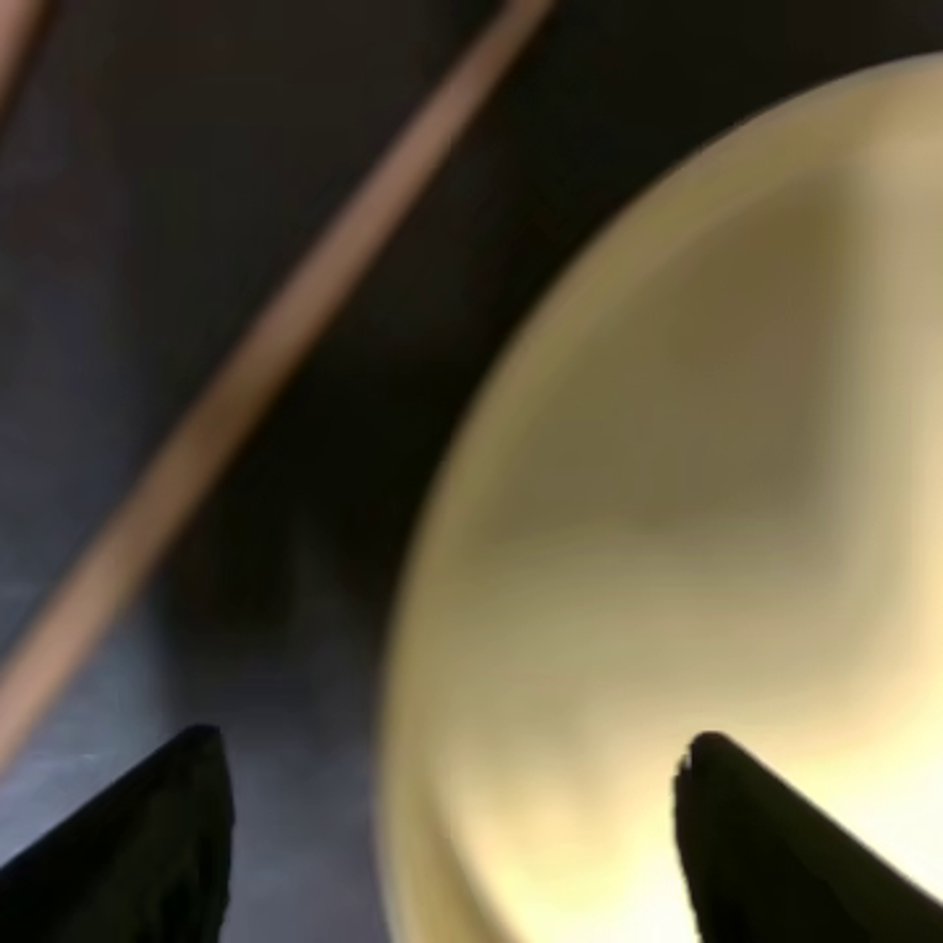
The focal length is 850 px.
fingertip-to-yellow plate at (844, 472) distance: 8.1 centimeters
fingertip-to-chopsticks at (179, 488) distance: 5.2 centimeters
